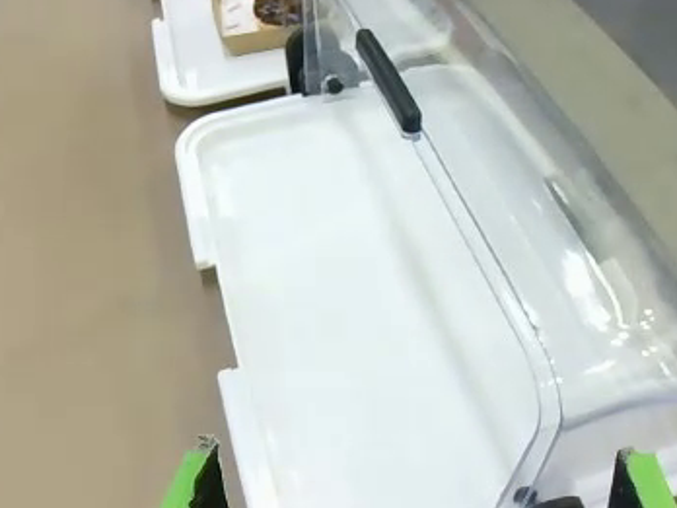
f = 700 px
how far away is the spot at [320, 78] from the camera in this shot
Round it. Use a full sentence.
The photo places the spot at [320, 78] at a depth of 25 in.
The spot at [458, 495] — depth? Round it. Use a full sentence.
The distance from the camera to the spot at [458, 495] comes out to 16 in.
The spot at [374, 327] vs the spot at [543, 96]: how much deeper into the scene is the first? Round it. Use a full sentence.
Depth-wise, the spot at [374, 327] exceeds the spot at [543, 96] by 4 in.
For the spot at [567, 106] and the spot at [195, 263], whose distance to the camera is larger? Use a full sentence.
As for the spot at [567, 106] and the spot at [195, 263], the farther away is the spot at [567, 106].
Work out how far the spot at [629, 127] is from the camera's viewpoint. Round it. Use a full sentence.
From the viewpoint of this photo, the spot at [629, 127] is 77 in away.
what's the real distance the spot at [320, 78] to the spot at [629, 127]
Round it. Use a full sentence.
The distance of the spot at [320, 78] from the spot at [629, 127] is about 64 in.
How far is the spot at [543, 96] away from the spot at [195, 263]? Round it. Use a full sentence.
Measured in 3D, the distance from the spot at [543, 96] to the spot at [195, 263] is 11 in.
